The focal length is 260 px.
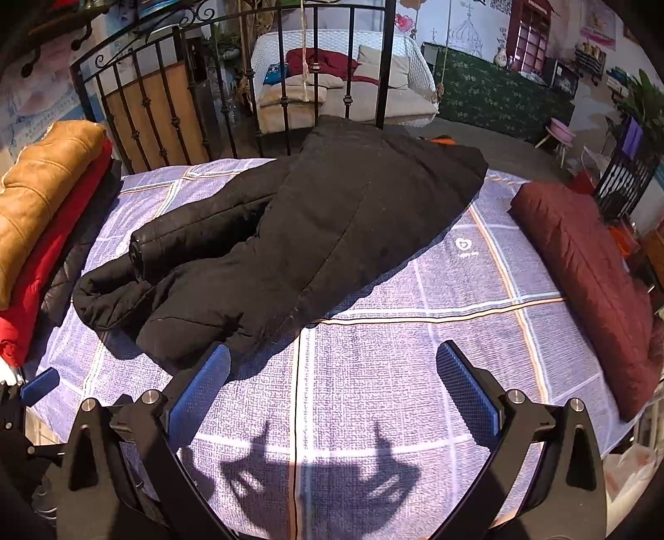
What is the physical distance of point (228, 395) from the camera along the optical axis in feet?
0.753

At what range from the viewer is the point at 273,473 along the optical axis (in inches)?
7.08

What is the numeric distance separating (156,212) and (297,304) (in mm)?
398

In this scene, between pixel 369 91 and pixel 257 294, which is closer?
pixel 257 294

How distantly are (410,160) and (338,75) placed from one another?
56.38 inches

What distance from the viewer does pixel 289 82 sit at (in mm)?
1185

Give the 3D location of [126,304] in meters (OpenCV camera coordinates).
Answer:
(-0.231, 0.036, 0.213)

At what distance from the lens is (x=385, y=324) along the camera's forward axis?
28.3 centimetres

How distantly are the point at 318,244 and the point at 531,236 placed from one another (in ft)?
1.209

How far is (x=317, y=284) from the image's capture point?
0.262 meters

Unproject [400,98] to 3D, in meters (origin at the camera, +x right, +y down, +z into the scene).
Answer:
(0.398, -1.020, 1.210)

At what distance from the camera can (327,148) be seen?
11.84 inches

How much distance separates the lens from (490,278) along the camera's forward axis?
0.995 feet

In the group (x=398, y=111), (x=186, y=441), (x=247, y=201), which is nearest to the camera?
(x=186, y=441)

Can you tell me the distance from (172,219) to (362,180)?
0.717 ft

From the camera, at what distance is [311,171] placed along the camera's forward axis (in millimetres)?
275

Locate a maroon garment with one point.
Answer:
(589, 266)

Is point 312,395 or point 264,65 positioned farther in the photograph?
point 264,65
